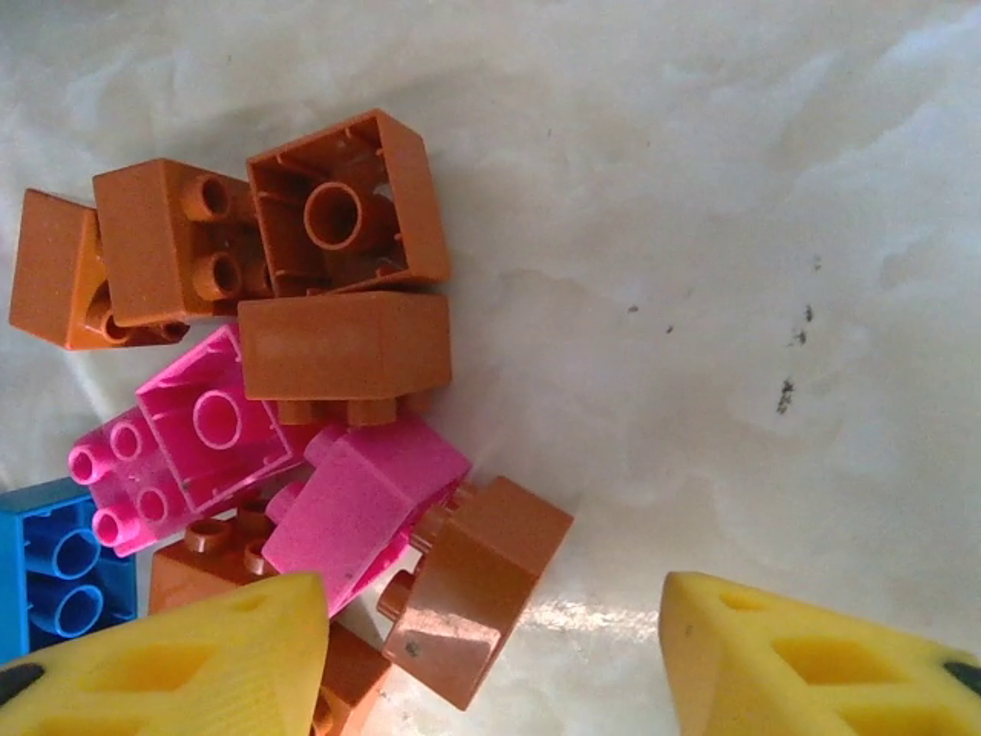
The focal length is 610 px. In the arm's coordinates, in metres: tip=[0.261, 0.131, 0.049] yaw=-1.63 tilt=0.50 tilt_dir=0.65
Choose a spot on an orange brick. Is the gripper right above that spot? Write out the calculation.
Orange brick: at (468, 583)
Spot straight below the gripper: (530, 556)
Gap right in the picture ≈ -0.012 m
Gap up in the picture ≈ -0.006 m
Picture right, in the arm's axes = (cos(yaw), sin(yaw)) = (cos(-1.63), sin(-1.63)) = (-0.059, -0.998)
Picture up, in the arm's axes = (-sin(yaw), cos(yaw)) = (0.998, -0.059)
Move = gap right * picture right + gap up * picture up = -0.012 * (-0.059, -0.998) + (-0.006) * (0.998, -0.059) = (-0.005, 0.012) m
Target = tip + move = (0.261, 0.131) + (-0.005, 0.012) = (0.256, 0.143) m
Distance to move = sqrt((-0.005)^2 + 0.012^2) = 0.013 m
Lined up (within 0.02 m)? 0.013 < 0.02, so yes
